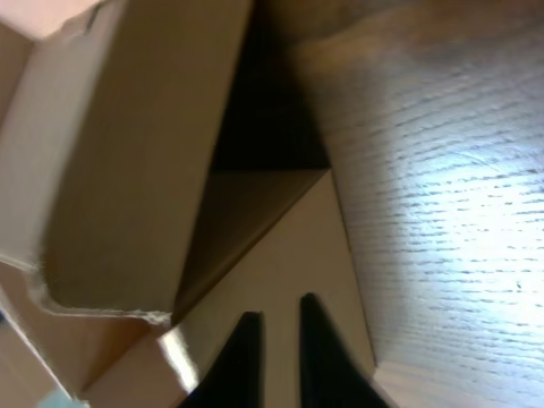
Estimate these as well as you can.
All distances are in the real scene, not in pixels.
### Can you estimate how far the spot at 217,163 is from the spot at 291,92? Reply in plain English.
I get 6.5 cm.

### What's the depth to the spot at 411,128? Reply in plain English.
13.4 cm from the camera.

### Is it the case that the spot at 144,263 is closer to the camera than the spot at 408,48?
yes

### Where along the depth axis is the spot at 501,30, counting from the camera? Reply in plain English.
About 10.6 cm from the camera.

